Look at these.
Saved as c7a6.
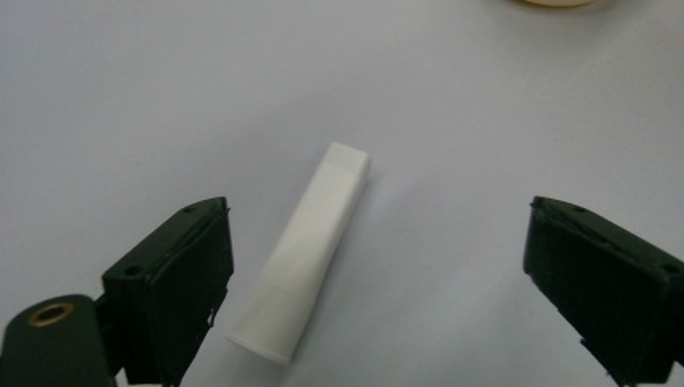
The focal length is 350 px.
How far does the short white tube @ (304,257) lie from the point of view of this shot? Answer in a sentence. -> The short white tube @ (304,257) appears at a camera distance of 13.1 centimetres.
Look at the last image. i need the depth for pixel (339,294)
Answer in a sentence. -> The distance from the camera to pixel (339,294) is 14.6 centimetres.
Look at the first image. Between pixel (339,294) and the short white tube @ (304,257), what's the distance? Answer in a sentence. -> The actual distance between pixel (339,294) and the short white tube @ (304,257) is close to 2.7 centimetres.
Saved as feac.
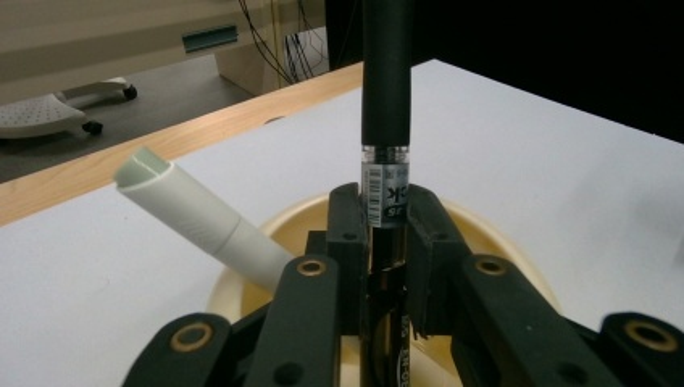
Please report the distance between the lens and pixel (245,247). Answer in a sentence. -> Seen from the camera, pixel (245,247) lies at a depth of 8.6 centimetres.
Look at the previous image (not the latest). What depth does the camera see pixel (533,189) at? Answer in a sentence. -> The estimated depth of pixel (533,189) from the camera is 16.6 centimetres.
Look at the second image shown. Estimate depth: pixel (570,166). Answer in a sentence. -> The camera's distance to pixel (570,166) comes out to 30.9 centimetres.
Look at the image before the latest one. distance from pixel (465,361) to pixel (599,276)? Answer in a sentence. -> As the crow flies, pixel (465,361) to pixel (599,276) is 7.9 centimetres.
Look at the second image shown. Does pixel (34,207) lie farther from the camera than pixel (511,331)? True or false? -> true
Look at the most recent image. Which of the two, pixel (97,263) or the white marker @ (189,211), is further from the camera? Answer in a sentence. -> Comparing the white marker @ (189,211) and pixel (97,263), the more distant object is pixel (97,263).
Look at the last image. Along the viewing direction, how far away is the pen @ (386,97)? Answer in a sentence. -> The pen @ (386,97) appears at a camera distance of 8.3 centimetres.
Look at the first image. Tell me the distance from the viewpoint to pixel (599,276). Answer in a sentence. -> The camera is separated from pixel (599,276) by 7.1 centimetres.
